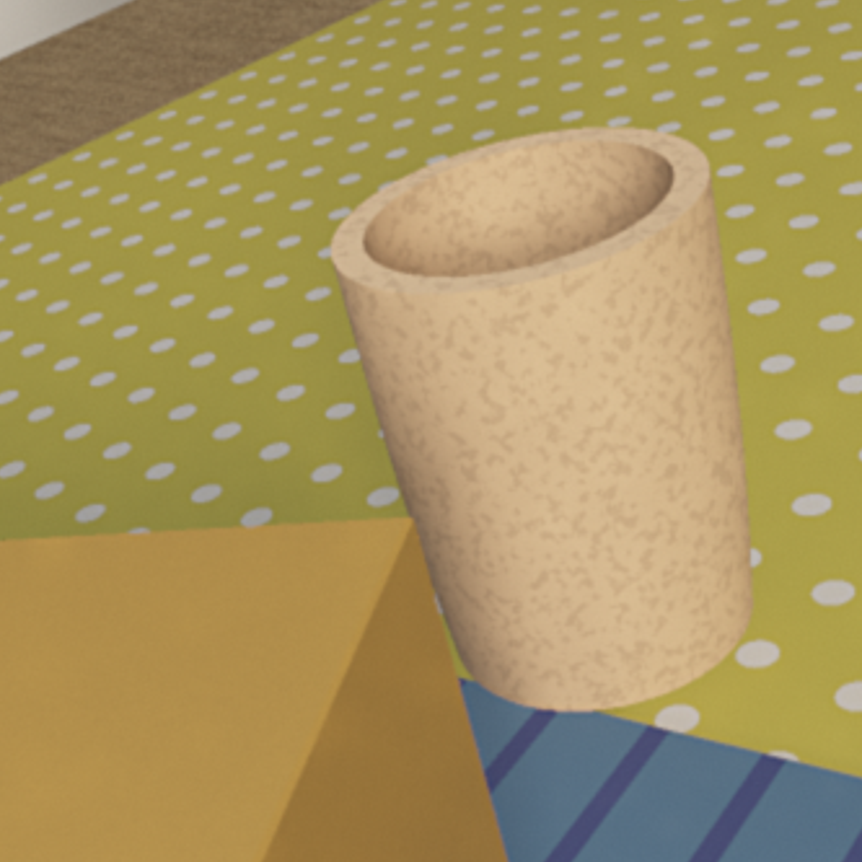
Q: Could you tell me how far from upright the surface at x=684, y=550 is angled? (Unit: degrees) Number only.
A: 3
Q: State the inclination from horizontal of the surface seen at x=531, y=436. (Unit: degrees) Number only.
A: 89
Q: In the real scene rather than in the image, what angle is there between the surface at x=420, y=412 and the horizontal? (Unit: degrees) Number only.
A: 89
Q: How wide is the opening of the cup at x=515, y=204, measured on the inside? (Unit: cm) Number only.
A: 4.4
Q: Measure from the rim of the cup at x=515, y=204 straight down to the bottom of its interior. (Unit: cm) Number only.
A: 7.0
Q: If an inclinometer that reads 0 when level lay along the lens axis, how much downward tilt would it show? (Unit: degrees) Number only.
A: 28
